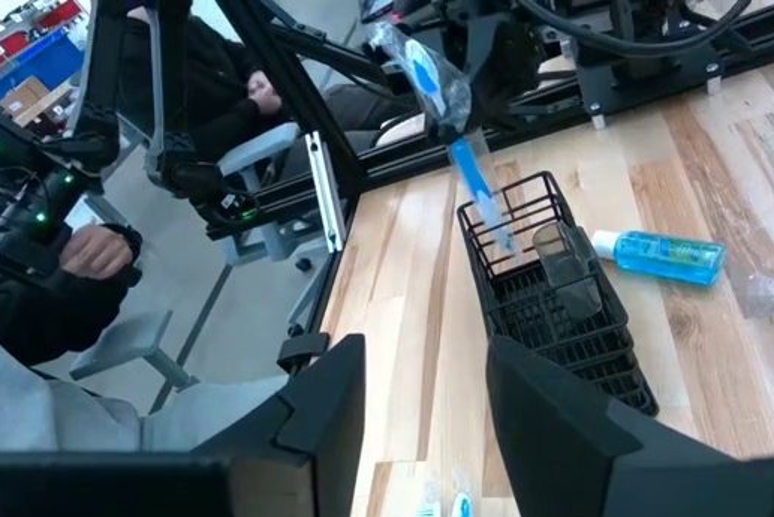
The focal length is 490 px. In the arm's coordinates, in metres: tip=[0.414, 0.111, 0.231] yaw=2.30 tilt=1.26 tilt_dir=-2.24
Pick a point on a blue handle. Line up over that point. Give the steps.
Blue handle: pixel (481, 185)
Going straight down, the gripper lands: below the image
Error right in the image ~ 0.011 m
Error up in the image ~ 0.209 m
Image right, in the arm's axes = (cos(yaw), sin(yaw)) = (cos(2.30), sin(2.30)) = (-0.666, 0.746)
Image up, in the arm's axes = (-sin(yaw), cos(yaw)) = (-0.746, -0.666)
Move = error right * image right + error up * image up = 0.011 * (-0.666, 0.746) + 0.209 * (-0.746, -0.666) = (-0.163, -0.131) m
Target = tip + move = (0.414, 0.111) + (-0.163, -0.131) = (0.251, -0.020) m
Distance to move = sqrt((-0.163)**2 + (-0.131)**2) = 0.209 m
Lined up to begin with (within 0.02 m)? 0.209 >= 0.02, so no
